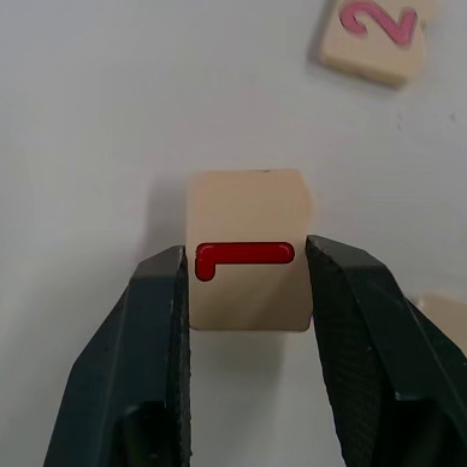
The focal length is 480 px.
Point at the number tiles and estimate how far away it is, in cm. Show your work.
Location: (250, 269)
Endpoints: (247, 329), (249, 169)
Size in the image = √((249 - 247)² + (329 - 169)²) = 160 px
True size ≈ 3.5 cm
Distance from the camera = focal length × true size / size in the image = 480 × 3.5 / 160 = 10.5 cm
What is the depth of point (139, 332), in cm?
6.8
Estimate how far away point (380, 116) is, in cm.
13.6
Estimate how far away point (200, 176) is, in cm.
10.8
